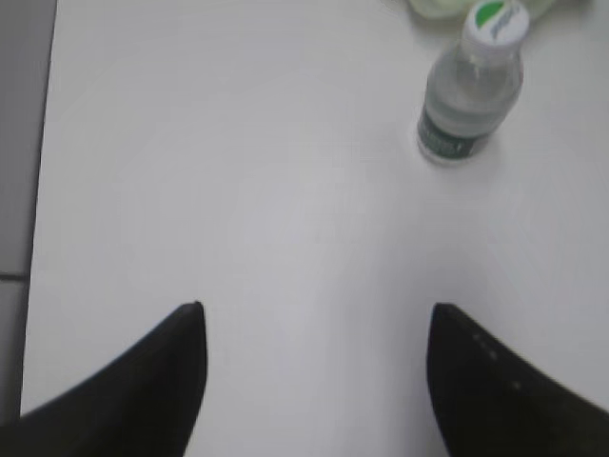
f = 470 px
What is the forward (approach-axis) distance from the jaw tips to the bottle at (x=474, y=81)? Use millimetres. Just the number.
192
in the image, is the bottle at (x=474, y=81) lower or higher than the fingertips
higher
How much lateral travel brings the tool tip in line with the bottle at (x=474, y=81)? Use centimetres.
right by 9.7
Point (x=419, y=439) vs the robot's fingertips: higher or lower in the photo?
lower
